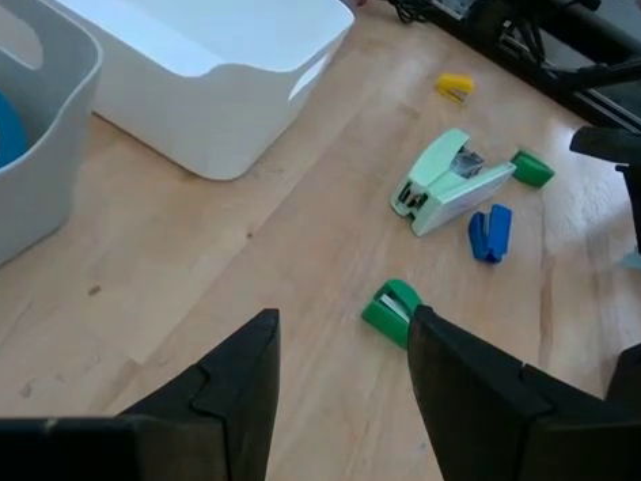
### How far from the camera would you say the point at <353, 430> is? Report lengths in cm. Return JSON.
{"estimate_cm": 19.2}

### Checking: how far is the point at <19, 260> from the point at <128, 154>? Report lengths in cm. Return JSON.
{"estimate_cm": 8.6}

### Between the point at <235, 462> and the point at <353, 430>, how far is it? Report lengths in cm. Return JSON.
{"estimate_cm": 14.1}

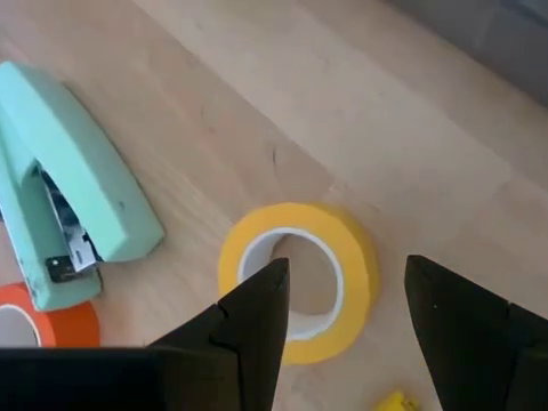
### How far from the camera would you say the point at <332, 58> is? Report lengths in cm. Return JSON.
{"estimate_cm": 15.8}

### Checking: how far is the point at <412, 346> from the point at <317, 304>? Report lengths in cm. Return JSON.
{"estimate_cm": 4.3}

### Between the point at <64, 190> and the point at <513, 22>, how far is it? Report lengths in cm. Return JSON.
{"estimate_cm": 20.3}

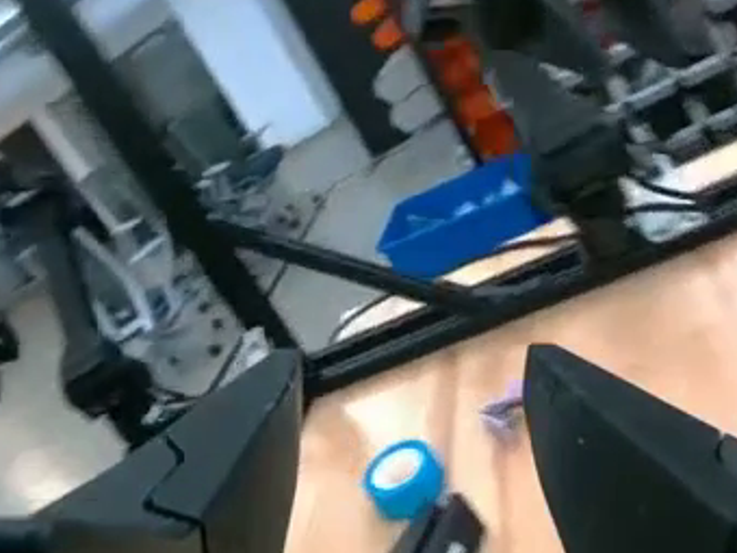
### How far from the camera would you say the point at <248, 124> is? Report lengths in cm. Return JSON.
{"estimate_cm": 499.8}

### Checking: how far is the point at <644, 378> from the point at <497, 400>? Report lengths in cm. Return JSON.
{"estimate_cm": 12.7}

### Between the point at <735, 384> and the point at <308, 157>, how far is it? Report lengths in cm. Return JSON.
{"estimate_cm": 453.1}

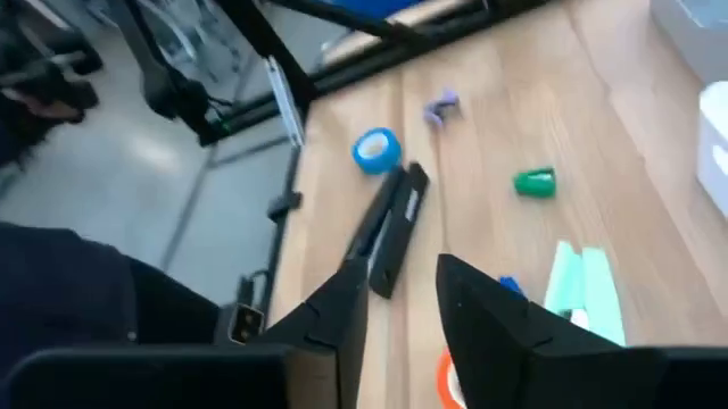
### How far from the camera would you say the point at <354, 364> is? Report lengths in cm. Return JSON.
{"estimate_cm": 7.6}

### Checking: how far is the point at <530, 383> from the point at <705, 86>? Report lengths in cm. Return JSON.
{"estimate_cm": 43.7}

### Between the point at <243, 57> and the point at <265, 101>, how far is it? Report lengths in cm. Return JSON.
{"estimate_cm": 299.6}

